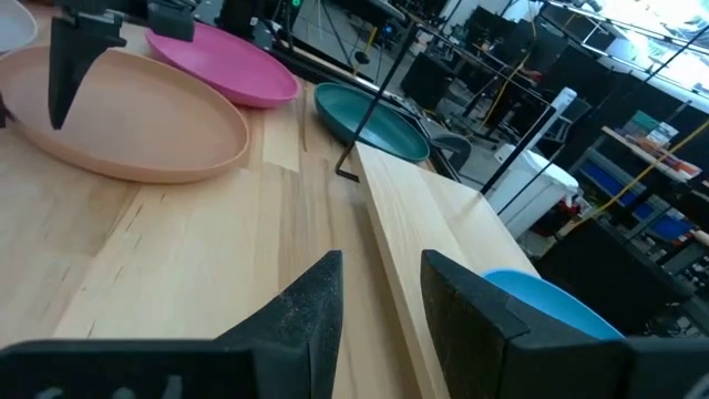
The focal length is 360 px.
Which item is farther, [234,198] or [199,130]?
[199,130]

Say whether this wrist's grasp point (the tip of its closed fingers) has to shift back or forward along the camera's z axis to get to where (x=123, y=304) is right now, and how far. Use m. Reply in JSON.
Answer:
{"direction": "forward", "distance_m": 0.081}

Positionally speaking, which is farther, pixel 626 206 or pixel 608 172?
pixel 608 172

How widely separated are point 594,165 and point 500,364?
13.894 feet

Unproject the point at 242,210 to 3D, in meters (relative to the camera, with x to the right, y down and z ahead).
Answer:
(-0.090, 0.007, 0.293)

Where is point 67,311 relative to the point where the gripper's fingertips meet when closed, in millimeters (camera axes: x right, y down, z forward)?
(-151, 36, 65)

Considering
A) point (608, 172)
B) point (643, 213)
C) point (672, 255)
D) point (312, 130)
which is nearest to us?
point (312, 130)

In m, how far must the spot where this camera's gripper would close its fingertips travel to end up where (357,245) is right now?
0.22

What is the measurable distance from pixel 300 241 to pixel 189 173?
0.10m

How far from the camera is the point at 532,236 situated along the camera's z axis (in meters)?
2.79

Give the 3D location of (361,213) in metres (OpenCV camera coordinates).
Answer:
(0.010, 0.012, 0.379)

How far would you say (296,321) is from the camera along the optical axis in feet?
0.21

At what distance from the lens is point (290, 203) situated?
33.1 cm

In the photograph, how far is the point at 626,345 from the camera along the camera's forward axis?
3.7 cm

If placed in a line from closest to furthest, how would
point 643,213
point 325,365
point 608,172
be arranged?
point 325,365 → point 643,213 → point 608,172

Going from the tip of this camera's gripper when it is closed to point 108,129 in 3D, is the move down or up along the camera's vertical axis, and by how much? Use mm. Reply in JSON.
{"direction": "up", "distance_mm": 77}

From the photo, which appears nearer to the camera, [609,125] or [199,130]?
[199,130]

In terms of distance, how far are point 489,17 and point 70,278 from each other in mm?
4533

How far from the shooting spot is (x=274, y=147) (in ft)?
1.29

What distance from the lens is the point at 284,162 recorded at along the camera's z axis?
380 millimetres

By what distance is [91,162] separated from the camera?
0.775ft

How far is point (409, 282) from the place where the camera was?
25.1 centimetres

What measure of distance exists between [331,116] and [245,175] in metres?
0.18

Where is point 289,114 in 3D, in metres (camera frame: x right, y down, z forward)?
(-0.084, -0.117, 0.481)

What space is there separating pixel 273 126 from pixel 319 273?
0.37 meters

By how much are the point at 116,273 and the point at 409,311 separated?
0.573 feet

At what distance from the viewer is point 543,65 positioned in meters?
3.76
